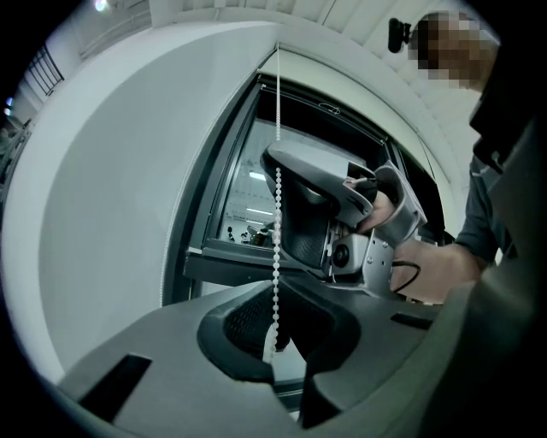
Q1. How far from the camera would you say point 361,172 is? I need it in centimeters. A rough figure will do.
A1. 10 cm

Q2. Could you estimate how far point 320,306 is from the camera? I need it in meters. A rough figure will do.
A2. 0.06 m

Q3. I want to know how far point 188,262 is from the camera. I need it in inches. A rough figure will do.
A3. 10 in

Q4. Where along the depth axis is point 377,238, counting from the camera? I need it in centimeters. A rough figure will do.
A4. 9 cm

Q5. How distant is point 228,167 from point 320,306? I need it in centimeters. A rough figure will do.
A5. 39 cm

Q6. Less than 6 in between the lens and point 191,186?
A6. no

